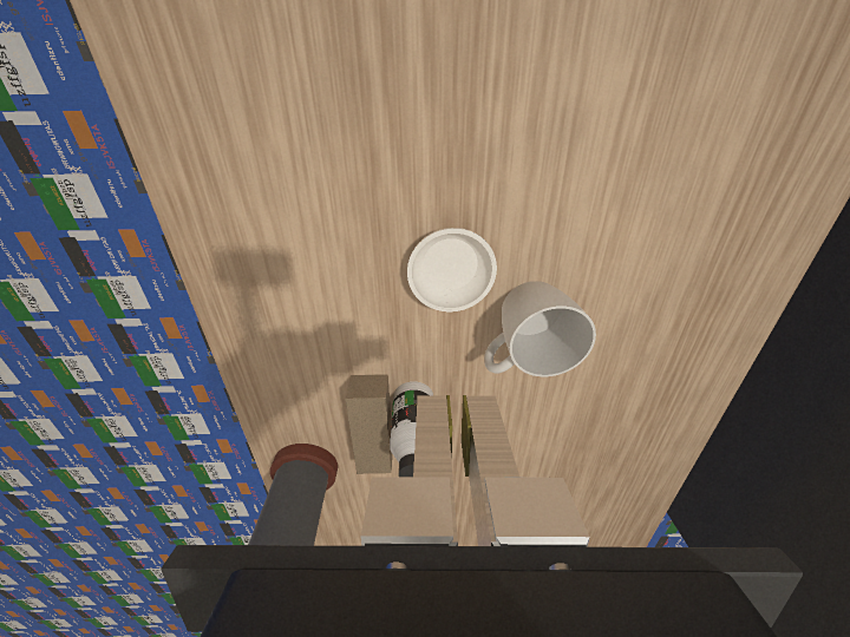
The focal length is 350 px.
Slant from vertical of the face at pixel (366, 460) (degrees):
90
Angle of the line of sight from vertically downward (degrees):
31
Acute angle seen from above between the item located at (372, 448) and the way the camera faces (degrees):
3
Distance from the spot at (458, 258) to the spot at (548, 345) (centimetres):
13.4
